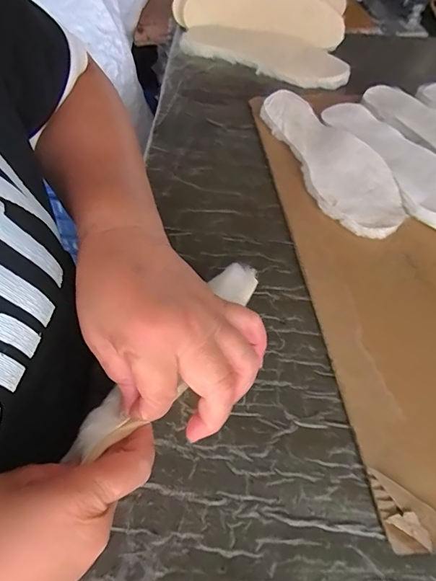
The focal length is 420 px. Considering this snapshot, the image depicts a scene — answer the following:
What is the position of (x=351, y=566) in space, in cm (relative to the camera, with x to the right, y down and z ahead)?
(9.1, 18.9, 28.6)

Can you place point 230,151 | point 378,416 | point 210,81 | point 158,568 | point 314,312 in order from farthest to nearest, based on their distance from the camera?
1. point 210,81
2. point 230,151
3. point 314,312
4. point 378,416
5. point 158,568

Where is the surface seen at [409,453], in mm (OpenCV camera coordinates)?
(149, 127, 326)

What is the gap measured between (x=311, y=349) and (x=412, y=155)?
319 mm

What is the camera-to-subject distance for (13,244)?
0.234 metres

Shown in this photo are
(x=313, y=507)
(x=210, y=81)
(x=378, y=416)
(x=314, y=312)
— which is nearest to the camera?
(x=313, y=507)

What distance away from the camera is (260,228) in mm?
479

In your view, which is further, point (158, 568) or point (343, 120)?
point (343, 120)

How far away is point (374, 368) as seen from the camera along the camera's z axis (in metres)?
0.376

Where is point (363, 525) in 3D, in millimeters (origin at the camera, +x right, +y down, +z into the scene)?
(106, 171, 304)

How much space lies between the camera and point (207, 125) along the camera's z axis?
0.597 metres

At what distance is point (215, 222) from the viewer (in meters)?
0.484

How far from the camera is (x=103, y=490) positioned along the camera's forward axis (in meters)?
0.211

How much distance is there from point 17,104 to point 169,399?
212mm

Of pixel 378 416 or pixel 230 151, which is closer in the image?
pixel 378 416

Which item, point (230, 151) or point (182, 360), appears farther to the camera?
point (230, 151)

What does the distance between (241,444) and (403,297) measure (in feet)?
0.743

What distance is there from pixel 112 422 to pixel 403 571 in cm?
22.3

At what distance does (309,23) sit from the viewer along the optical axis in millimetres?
722

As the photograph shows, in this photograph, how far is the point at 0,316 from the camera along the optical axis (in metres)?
0.224

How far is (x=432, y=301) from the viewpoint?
42.1 centimetres

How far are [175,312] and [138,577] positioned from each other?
0.184 m

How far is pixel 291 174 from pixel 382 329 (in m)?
0.233
